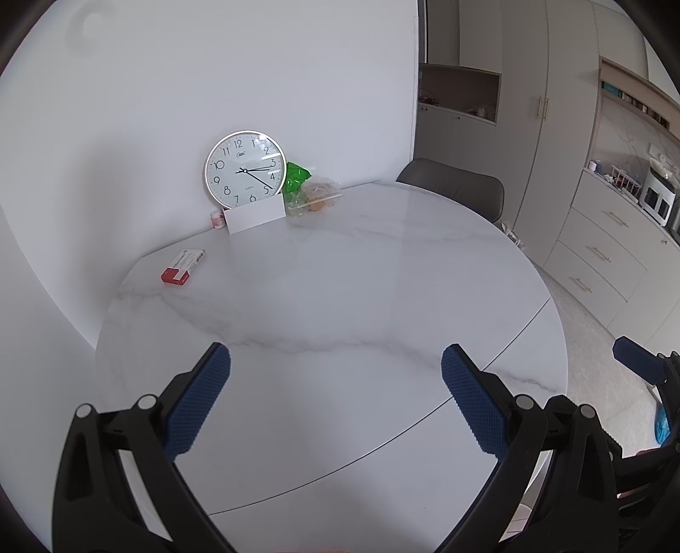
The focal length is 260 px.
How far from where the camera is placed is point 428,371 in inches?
16.40

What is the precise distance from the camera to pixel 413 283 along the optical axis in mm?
577

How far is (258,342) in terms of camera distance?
1.547 ft

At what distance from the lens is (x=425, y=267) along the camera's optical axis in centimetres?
61.3

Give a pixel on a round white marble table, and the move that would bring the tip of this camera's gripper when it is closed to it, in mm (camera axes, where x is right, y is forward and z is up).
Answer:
(340,298), offset (11, 418, -9)

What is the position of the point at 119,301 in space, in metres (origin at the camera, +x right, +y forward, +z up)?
(-0.596, 0.540, -0.065)

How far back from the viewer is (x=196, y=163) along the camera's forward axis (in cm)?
62.2

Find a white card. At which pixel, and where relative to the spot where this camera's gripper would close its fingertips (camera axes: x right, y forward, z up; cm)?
(255, 216), offset (-23.8, 61.2, 21.8)

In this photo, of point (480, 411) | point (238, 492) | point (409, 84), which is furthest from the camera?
point (409, 84)

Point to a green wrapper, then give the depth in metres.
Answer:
(296,177), 0.783 metres

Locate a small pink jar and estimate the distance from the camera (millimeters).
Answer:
[218,220], 747 millimeters

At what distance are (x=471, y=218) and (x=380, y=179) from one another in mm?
417

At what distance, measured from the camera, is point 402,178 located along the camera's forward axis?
104.3cm

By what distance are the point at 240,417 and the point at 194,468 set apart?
0.126 metres

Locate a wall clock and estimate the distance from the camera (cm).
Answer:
(245, 169), 68.9 cm

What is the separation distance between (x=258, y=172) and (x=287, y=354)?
0.534 metres

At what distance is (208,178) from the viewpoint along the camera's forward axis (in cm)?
65.2

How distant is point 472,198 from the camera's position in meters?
0.894

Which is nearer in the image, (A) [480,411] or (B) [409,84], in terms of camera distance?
(A) [480,411]

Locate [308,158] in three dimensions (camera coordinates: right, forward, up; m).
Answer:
(-0.090, 0.806, 0.398)

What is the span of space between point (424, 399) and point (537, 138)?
1932 millimetres

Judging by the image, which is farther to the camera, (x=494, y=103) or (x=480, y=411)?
(x=494, y=103)

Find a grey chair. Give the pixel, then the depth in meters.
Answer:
(459, 187), 0.918 meters
